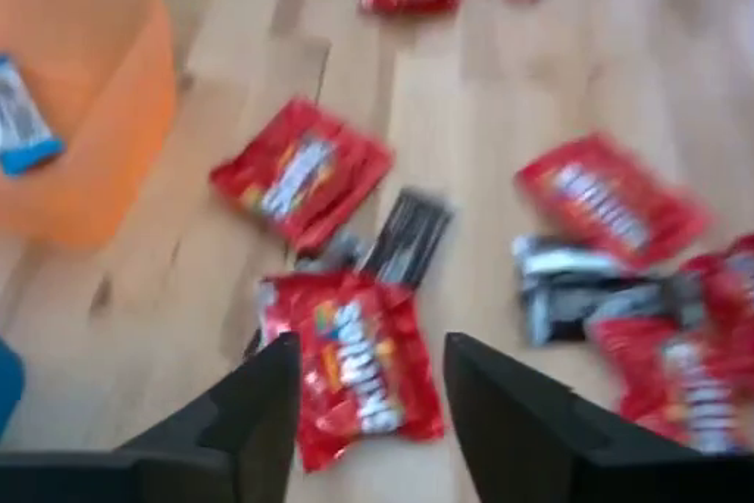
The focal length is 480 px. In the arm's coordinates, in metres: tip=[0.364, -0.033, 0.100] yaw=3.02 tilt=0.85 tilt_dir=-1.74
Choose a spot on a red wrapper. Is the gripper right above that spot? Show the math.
Red wrapper: at (353, 366)
Where the gripper would land: (344, 428)
Error right in the image ≈ 0.004 m
Error up in the image ≈ 0.025 m
Image right, in the arm's axes = (cos(yaw), sin(yaw)) = (cos(3.02), sin(3.02)) = (-0.993, 0.121)
Image up, in the arm's axes = (-sin(yaw), cos(yaw)) = (-0.121, -0.993)
Move = error right × image right + error up × image up = 0.004 × (-0.993, 0.121) + 0.025 × (-0.121, -0.993) = (-0.007, -0.024) m
Target = tip + move = (0.364, -0.033) + (-0.007, -0.024) = (0.357, -0.057) m
Distance to move = √((-0.007)² + (-0.024)²) = 0.025 m
Lined up (within 0.02 m)? 0.025 ≥ 0.02, so no
